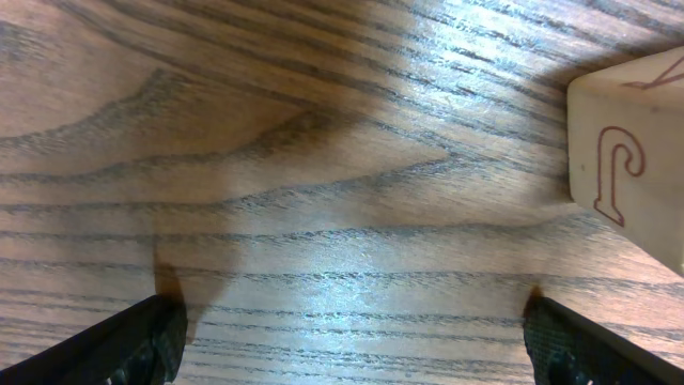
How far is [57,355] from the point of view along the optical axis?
0.214ft

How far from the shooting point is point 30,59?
2.75 inches

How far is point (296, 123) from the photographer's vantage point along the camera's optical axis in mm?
75

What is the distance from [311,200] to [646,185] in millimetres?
63

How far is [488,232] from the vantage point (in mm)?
85

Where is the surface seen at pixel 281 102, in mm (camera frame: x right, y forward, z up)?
(-13, 73, 19)

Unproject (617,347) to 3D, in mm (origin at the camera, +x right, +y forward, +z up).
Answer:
(53, 67, -30)

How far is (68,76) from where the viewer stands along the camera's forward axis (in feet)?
0.23

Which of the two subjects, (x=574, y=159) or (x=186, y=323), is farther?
(x=186, y=323)

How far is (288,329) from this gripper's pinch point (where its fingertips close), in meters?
0.02

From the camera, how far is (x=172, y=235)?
0.09m

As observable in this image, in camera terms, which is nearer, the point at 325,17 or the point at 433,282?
the point at 325,17

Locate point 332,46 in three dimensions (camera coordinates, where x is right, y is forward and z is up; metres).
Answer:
(-0.002, 0.069, 0.029)

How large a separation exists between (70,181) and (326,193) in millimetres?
60

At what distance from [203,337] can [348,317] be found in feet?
0.14

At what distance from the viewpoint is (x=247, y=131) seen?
0.08 metres

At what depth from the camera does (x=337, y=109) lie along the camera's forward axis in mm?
74

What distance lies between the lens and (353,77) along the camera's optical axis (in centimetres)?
7.1

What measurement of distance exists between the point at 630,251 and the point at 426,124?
0.210 ft

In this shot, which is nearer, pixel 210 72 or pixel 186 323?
pixel 210 72

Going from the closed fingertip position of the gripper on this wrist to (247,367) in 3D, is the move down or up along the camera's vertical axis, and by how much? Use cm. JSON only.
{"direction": "down", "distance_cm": 1.9}

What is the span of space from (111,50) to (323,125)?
4.5 cm

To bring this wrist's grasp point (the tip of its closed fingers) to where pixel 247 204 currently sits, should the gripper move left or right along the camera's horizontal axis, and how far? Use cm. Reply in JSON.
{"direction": "left", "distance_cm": 2.2}

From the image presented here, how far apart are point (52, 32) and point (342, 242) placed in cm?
7.4

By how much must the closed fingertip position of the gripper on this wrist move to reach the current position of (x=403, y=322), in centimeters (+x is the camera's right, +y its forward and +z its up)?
(1.8, 0.2, -0.3)
